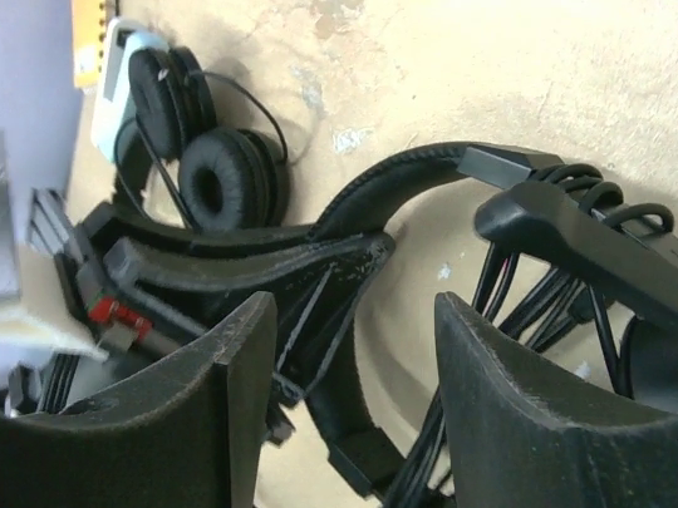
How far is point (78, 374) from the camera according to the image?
194 millimetres

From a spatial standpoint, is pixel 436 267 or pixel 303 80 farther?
pixel 303 80

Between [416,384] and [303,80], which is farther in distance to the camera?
[303,80]

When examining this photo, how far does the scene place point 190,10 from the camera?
14.79 inches

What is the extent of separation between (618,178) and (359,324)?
0.146 m

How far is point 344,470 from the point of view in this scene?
0.772ft

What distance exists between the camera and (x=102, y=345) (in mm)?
170

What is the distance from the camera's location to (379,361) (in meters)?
0.280

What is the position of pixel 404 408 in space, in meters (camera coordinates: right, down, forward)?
(0.033, 0.077, 0.271)

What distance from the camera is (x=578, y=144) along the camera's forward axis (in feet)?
0.654

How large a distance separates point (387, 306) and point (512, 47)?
13.2 cm

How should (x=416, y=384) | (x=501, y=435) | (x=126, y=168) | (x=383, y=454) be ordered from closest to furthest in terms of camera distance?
(x=501, y=435), (x=383, y=454), (x=416, y=384), (x=126, y=168)

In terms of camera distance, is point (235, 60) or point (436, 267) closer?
point (436, 267)

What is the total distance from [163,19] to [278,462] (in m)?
0.322

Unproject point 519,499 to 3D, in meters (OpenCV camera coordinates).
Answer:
(0.023, 0.032, 0.070)

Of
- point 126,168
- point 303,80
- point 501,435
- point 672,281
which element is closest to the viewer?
point 501,435

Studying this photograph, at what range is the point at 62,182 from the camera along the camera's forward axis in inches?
24.40

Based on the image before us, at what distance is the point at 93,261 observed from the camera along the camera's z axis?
7.32 inches

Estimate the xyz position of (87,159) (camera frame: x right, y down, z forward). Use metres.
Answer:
(-0.237, -0.089, 0.521)

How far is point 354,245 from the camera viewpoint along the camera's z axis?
0.232 metres

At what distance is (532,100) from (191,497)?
0.191 m

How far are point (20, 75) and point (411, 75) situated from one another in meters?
0.450

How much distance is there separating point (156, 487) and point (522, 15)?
212 millimetres
